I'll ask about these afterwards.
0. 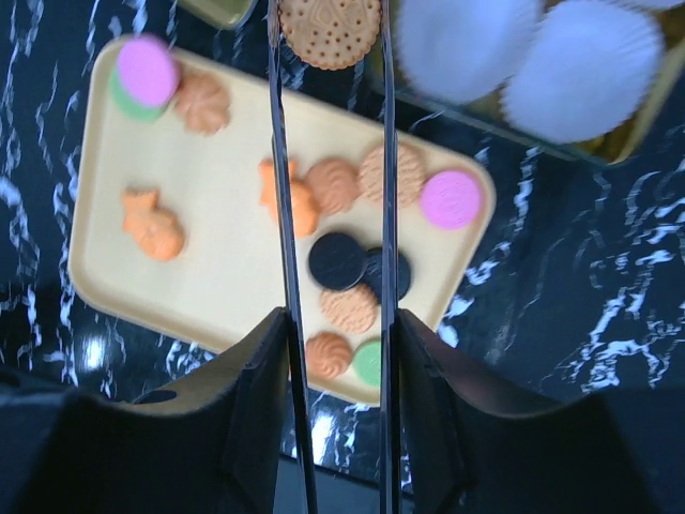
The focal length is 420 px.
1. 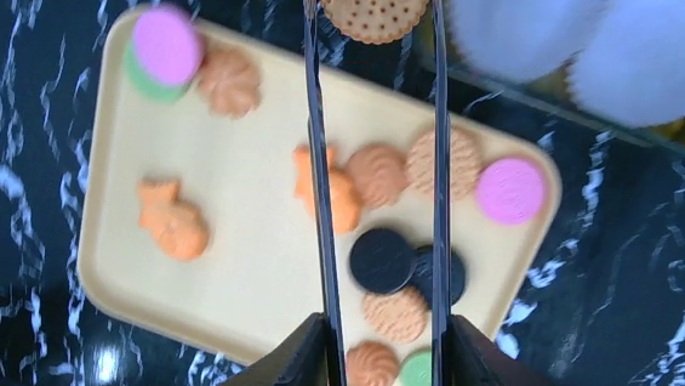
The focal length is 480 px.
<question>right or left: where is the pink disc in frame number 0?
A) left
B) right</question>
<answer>B</answer>
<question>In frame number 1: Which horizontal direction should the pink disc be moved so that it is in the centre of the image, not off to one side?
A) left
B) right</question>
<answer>A</answer>
